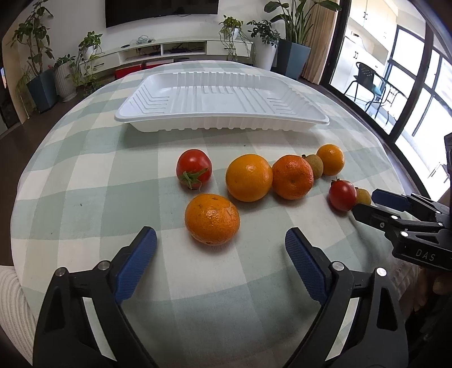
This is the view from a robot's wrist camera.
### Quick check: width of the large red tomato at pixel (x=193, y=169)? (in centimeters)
3.2 cm or so.

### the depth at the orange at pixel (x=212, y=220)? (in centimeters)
The depth is 11.0 cm.

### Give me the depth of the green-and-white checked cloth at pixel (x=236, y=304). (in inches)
I'd estimate 3.9 in.

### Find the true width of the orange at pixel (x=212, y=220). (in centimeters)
The orange at pixel (x=212, y=220): about 3.8 cm.

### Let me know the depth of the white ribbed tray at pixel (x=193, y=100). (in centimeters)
Its depth is about 27.4 cm.

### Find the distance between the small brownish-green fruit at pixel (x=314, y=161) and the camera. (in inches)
6.5 in from the camera.

